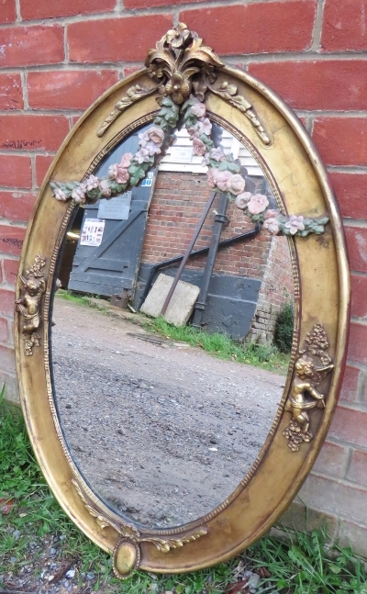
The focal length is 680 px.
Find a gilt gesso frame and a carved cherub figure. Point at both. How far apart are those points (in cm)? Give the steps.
Gilt gesso frame: at (308, 333), depth: about 104.6 cm
Carved cherub figure: at (303, 387), depth: about 104.6 cm
Difference in the image plane: about 8.3 cm
Depth difference = 104.6 - 104.6 = 0.0 cm
Straight-line distance = sqrt(difference in the image plane^2 + depth difference^2) = sqrt(8.3^2 + 0.0^2) = 8.3 cm
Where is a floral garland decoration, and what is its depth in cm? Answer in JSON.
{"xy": [202, 148], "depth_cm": 107.9}
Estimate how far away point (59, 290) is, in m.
1.260
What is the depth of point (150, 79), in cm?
113.0
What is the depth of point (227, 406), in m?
1.106
